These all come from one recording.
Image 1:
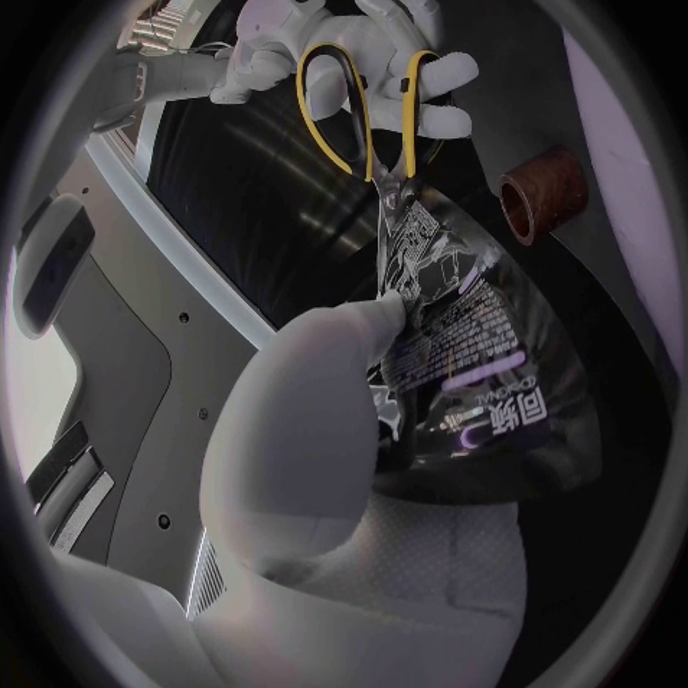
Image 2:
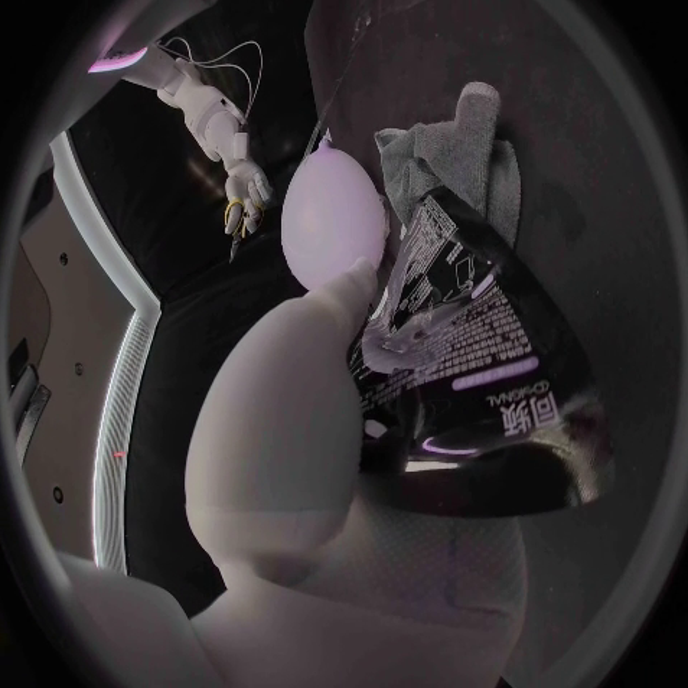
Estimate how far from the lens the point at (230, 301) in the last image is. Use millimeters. about 1083 mm
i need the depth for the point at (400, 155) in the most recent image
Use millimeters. about 140 mm
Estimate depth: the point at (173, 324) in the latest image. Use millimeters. about 1137 mm
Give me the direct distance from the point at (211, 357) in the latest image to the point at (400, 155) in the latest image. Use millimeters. about 1119 mm
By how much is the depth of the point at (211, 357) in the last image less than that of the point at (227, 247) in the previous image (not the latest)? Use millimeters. 288 mm
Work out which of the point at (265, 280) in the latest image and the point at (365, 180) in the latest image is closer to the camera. the point at (365, 180) in the latest image
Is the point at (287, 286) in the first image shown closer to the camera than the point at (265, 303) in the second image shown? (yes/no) no
